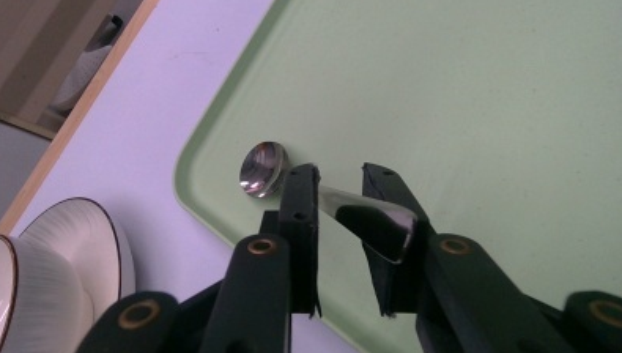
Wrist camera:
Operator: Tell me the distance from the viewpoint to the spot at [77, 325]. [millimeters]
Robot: 209
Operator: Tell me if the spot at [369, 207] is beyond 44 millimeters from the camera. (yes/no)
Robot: Yes
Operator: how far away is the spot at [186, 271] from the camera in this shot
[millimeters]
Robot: 224
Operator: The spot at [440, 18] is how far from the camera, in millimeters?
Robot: 197
